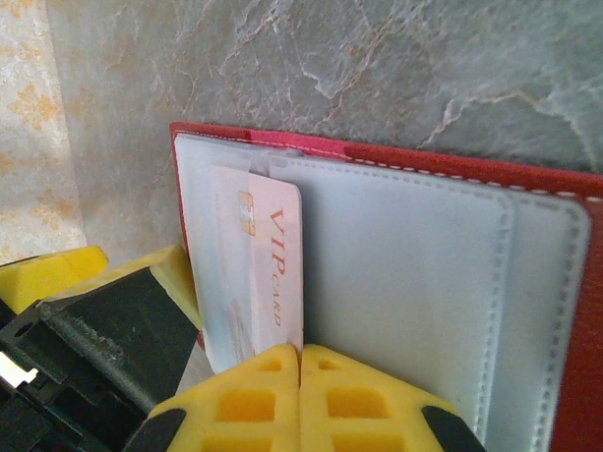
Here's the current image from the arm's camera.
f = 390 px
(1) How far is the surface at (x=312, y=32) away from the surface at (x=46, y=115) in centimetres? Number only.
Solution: 57.8
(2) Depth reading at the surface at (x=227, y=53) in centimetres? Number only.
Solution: 12.1
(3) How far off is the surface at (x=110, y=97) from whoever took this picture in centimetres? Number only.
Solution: 26.6
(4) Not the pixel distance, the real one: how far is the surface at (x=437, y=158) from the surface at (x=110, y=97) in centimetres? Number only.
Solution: 26.6
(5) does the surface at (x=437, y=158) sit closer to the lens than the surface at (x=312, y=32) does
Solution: Yes
